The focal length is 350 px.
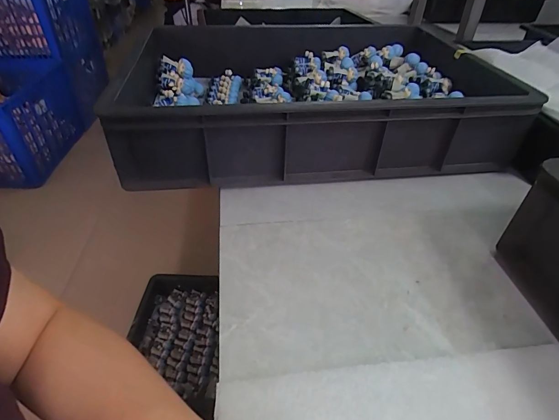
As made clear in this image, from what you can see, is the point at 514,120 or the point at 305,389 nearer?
the point at 305,389

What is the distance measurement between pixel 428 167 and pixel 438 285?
22.0 cm

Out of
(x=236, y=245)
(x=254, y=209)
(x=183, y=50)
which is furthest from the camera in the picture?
(x=183, y=50)

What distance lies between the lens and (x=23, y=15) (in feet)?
6.645

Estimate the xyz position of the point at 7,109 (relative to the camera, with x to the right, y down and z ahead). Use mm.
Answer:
(-1355, -497, 1723)

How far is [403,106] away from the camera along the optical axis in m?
0.444

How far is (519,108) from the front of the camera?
488 millimetres

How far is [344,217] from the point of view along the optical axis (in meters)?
0.453

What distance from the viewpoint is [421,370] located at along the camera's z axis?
29.2 cm

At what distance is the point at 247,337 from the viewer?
32.0 cm

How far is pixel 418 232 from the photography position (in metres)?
0.440

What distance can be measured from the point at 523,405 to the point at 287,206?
1.017 feet

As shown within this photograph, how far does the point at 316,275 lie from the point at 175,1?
2.011 metres

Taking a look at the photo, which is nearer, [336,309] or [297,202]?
[336,309]

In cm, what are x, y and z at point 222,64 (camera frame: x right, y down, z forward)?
(-13.7, -34.9, 83.2)

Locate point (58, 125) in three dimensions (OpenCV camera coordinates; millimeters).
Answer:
(-1355, -518, 2125)

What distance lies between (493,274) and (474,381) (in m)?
0.147

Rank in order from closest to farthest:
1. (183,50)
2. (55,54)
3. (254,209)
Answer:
(254,209)
(183,50)
(55,54)

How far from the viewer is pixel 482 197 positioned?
51.0cm

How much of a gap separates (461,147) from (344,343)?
0.364 m

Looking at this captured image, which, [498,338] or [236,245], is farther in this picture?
[236,245]

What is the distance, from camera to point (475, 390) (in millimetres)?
282

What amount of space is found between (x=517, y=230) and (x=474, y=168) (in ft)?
0.644
